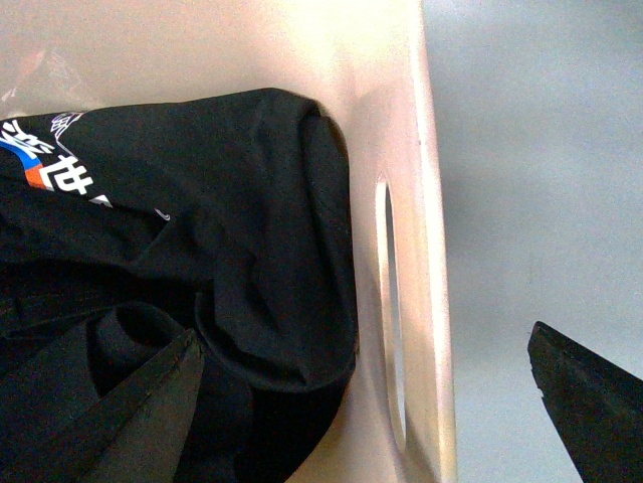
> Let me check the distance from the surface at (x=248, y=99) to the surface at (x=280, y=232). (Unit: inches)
roughly 3.4 inches
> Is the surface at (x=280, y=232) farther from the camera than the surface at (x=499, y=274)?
nope
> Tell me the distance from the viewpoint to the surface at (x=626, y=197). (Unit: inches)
roughly 12.3 inches
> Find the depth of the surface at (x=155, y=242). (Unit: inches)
roughly 10.1 inches
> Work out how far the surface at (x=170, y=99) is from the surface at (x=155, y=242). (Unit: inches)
roughly 3.6 inches
